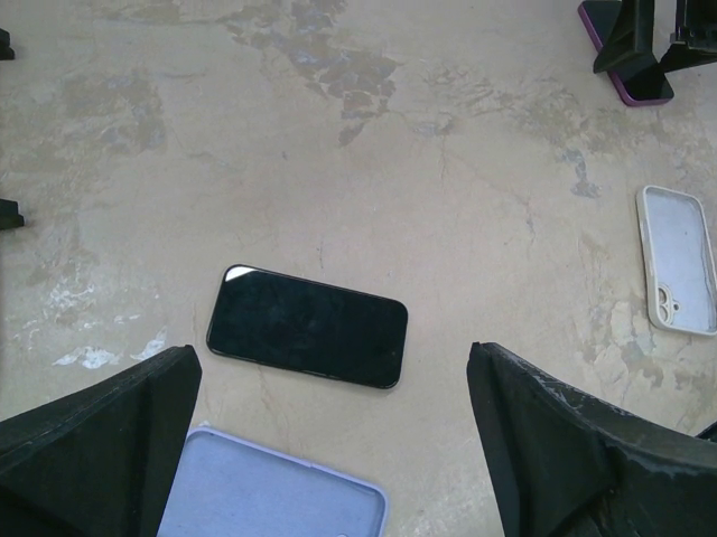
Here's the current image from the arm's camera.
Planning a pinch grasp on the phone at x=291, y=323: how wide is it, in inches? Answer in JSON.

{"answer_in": 2.7}

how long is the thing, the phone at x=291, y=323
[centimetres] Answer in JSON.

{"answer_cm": 14.6}

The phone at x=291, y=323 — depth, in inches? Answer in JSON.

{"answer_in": 14.3}

